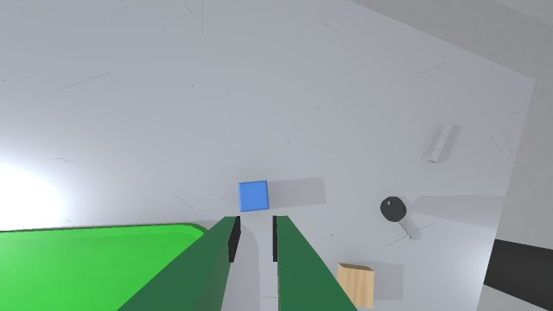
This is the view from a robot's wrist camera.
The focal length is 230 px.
- Find the distance between the block seen at (253, 196) and the camera.
- approx. 179 millimeters
- What's the camera's distance to the key seen at (397, 214)?
- approx. 201 millimeters
- Relative to the camera, is the spot at pixel (540, 193) nearer than the spot at pixel (341, 250)? Return a boolean.
- false
